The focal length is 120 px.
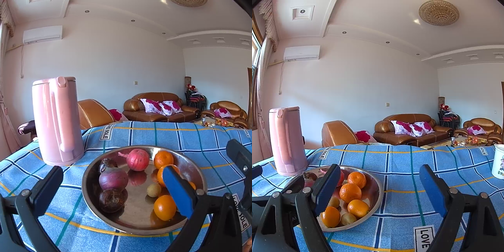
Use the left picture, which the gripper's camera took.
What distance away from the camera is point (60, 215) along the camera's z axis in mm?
131

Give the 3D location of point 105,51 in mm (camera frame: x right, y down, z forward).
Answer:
(-403, -1663, 2270)

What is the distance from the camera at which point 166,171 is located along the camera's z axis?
0.103 metres

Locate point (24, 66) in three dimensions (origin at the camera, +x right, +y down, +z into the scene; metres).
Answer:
(-1.825, -1.172, 1.425)

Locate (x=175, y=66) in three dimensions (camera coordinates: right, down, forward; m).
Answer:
(1.765, -2.068, 3.591)

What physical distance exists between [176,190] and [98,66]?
2.624 metres

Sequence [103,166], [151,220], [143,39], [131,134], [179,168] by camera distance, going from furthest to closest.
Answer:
[143,39], [131,134], [179,168], [103,166], [151,220]

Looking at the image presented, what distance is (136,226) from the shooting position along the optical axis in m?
0.130

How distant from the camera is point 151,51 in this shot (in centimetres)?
292.9

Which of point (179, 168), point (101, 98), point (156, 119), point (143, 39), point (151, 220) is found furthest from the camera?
point (143, 39)

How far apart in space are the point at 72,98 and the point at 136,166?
8.73 inches

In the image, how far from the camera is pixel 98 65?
225.8 cm

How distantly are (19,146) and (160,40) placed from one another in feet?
15.245

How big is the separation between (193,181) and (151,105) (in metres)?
2.346

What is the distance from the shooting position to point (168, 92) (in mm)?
3560

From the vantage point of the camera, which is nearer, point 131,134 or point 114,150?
point 114,150

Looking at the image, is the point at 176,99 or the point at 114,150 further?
the point at 176,99

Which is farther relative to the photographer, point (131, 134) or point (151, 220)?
point (131, 134)

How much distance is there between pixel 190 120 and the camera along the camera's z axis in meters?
2.815

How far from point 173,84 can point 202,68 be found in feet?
4.724

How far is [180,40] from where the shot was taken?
120.67 inches

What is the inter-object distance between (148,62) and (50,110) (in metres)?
3.338

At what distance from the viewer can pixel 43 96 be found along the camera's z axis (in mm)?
216
